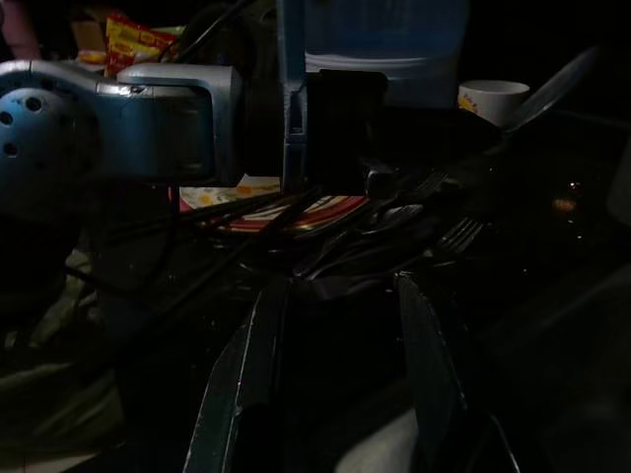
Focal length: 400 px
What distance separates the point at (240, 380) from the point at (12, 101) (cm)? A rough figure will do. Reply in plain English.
Just about 16 cm.
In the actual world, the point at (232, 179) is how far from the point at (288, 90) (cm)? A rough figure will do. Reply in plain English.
About 5 cm, straight-line.
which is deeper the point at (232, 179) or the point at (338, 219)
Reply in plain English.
The point at (338, 219) is deeper.
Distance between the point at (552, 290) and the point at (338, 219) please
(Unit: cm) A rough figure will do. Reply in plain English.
18 cm
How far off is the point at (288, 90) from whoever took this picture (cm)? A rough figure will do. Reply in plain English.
That's 17 cm.
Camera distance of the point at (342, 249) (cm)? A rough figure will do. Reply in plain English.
32 cm from the camera.
